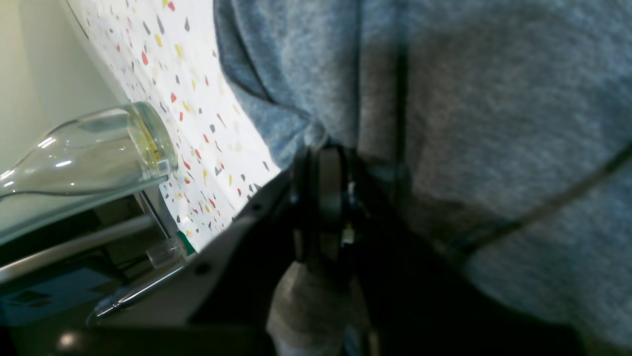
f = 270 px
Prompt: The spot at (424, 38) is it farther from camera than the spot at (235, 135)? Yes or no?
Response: No.

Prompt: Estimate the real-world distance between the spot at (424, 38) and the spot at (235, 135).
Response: 14.8 cm.

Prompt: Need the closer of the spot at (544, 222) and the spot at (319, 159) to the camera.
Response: The spot at (544, 222).

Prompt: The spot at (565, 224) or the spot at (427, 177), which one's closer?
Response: The spot at (565, 224).

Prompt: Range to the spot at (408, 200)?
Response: 9.5 cm.

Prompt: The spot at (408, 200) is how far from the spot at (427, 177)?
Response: 1.0 cm.

